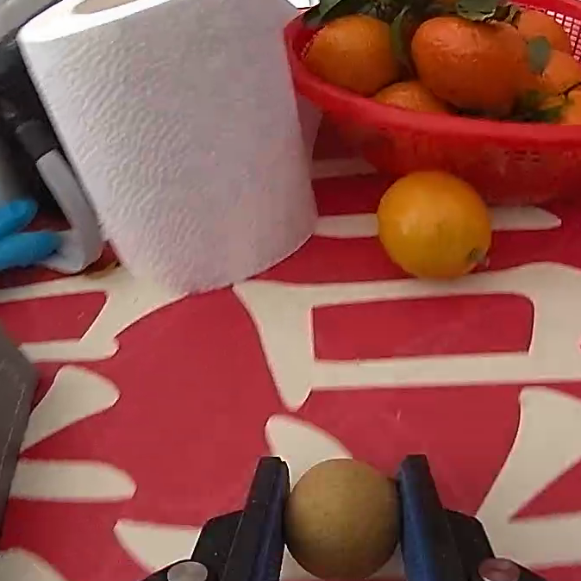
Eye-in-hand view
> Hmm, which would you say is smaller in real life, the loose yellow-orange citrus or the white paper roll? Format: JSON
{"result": "loose yellow-orange citrus"}
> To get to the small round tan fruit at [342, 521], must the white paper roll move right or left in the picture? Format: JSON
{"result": "right"}
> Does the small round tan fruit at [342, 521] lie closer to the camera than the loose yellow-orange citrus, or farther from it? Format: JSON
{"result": "closer"}
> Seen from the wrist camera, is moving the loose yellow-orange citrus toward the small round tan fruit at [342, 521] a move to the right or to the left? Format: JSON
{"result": "left"}
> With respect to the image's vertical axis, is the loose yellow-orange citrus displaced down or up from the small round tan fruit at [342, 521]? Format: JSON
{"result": "up"}
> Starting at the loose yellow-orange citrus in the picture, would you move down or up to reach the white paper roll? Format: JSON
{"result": "up"}
